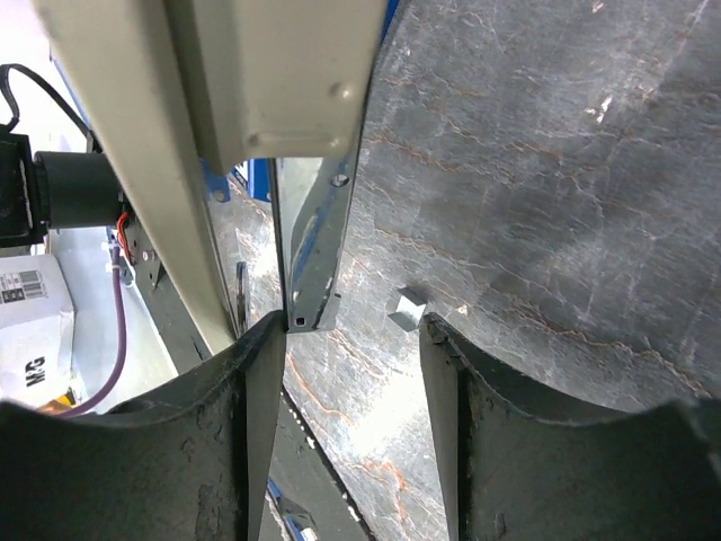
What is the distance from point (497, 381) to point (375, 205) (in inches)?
4.21

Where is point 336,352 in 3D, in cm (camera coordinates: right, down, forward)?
(-1.1, 3.9, 21.4)

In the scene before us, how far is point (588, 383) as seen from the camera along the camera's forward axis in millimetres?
129

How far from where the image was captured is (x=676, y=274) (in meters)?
0.11

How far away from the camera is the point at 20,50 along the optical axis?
0.54 metres

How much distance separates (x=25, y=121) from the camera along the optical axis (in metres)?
0.59

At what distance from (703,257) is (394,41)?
0.12 metres

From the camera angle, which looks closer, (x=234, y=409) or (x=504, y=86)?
(x=234, y=409)

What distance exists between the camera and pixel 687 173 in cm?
10.5

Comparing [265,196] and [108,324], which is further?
[108,324]

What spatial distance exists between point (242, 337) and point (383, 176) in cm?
8.9

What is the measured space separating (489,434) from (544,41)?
0.362ft

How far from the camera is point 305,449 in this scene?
243 mm

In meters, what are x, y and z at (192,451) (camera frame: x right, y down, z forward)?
(-0.025, 0.027, 0.066)

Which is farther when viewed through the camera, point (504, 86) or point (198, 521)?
point (504, 86)

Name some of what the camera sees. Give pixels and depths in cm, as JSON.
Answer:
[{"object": "metal staple rail", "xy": [313, 244], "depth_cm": 11.4}]

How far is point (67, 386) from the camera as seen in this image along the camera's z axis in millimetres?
750

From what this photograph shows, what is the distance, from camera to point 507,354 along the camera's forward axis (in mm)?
147
